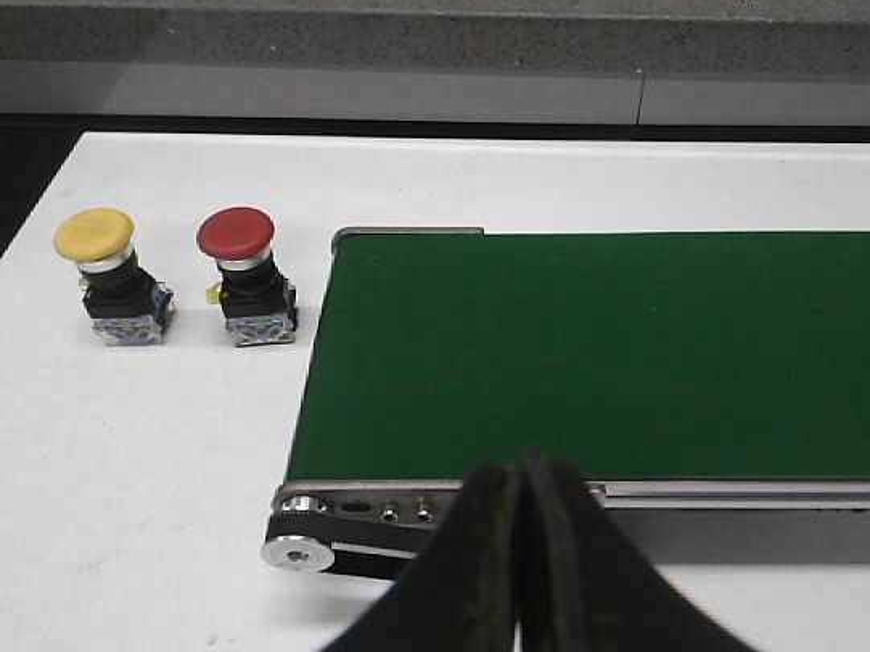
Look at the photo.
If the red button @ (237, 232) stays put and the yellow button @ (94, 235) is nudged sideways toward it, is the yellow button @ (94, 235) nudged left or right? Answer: Right.
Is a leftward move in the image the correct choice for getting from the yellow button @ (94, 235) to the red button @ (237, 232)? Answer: No.
